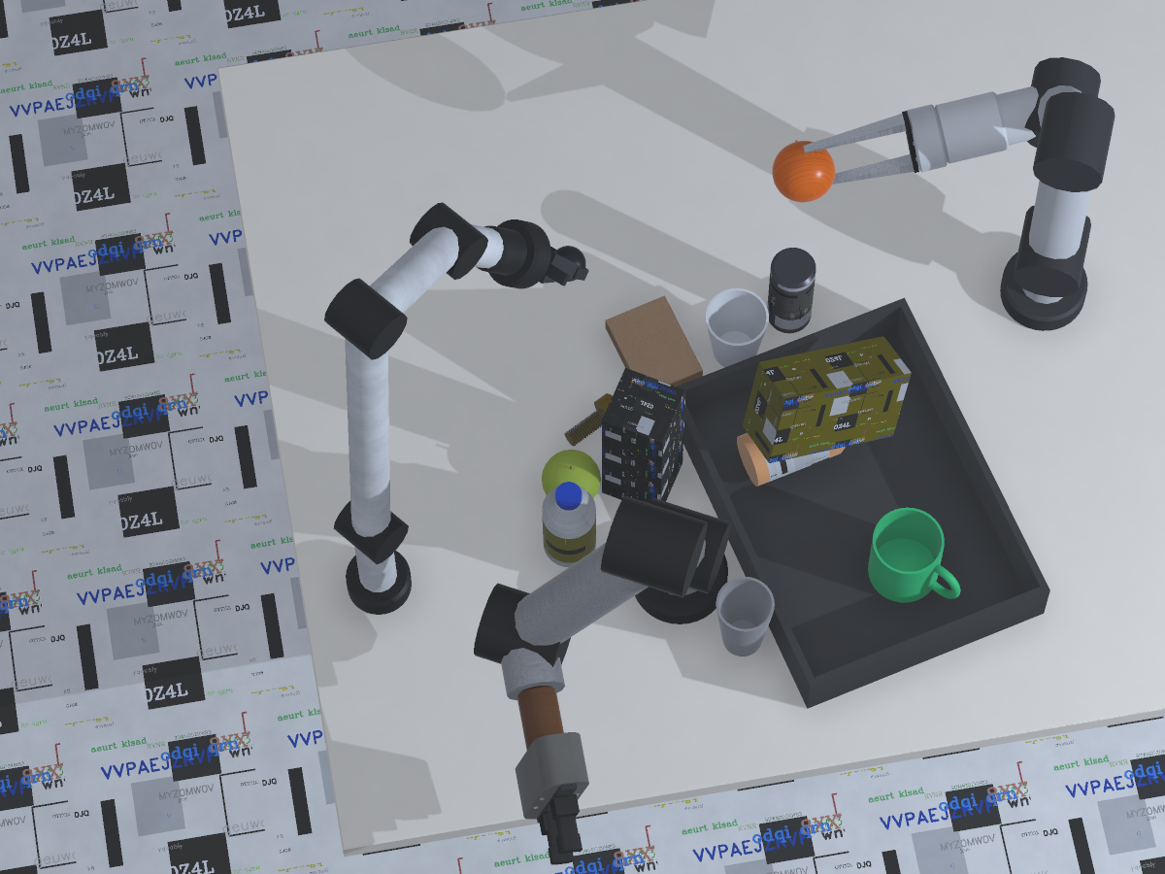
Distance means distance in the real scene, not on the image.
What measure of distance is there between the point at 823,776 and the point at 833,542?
78.1cm

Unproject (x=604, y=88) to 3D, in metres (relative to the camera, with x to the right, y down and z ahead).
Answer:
(0.027, -0.426, 5.019)

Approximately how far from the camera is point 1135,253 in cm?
492.7

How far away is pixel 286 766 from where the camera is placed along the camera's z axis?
549.7 cm

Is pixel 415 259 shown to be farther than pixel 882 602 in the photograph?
No

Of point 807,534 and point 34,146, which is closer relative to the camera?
point 807,534

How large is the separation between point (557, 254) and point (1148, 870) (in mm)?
1457

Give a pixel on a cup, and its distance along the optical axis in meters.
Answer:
(744,614), 4.728 meters

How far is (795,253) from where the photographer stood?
4.781 meters

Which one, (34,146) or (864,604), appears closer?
(864,604)

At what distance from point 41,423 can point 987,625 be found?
1588 mm

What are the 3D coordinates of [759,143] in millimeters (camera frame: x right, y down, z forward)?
(216, -358, 4988)

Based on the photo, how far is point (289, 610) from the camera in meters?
5.584

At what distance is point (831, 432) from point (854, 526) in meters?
0.140

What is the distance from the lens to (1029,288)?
4807mm

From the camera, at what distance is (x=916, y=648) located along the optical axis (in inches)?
183.78

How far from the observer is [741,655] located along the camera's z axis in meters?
4.727

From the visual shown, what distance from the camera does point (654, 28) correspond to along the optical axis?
198.86 inches
